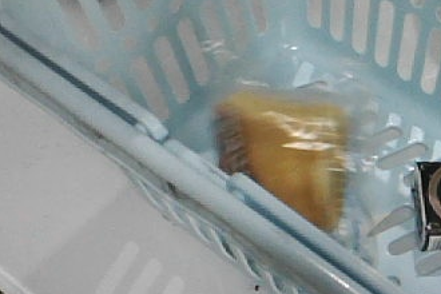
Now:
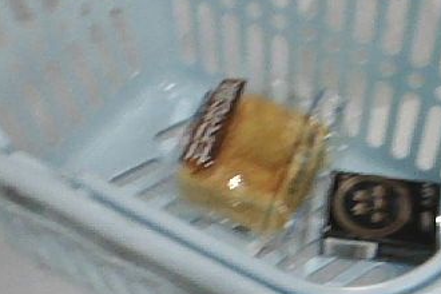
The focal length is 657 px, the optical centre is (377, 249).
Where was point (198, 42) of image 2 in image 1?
[328, 6]
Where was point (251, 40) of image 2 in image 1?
[384, 13]
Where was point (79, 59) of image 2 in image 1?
[214, 20]
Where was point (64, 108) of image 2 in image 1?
[196, 68]
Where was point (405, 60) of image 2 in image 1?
out of view
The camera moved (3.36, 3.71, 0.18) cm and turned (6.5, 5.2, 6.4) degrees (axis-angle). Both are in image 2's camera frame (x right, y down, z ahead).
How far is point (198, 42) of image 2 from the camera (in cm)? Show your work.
Same point in image 1: (328, 6)
Lens distortion: small
Corrected for the turn = (328, 6) rotated by (-6.5, -5.2, -6.4) degrees = (248, 95)
Disparity in y = 95 - 42 = 53 px
Pixels from centre = 95 - 249 = -154 px
Depth = (focal length × move down - pixels from centre × move ahead) / disparity = (657 × 3.71 - (-154) × 0.18) / 53 = (2437.47 - (-27.72)) / 53 = 2465.19 / 53 = 46.5 cm
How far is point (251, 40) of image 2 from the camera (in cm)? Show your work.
Same point in image 1: (384, 13)
Lens distortion: small
Corrected for the turn = (384, 13) rotated by (-6.5, -5.2, -6.4) degrees = (304, 97)
Disparity in y = 97 - 40 = 57 px
Pixels from centre = 97 - 249 = -152 px
Depth = (focal length × move down - pixels from centre × move ahead) / disparity = (657 × 3.71 - (-152) × 0.18) / 57 = (2437.47 - (-27.36)) / 57 = 2464.83 / 57 = 43.2 cm
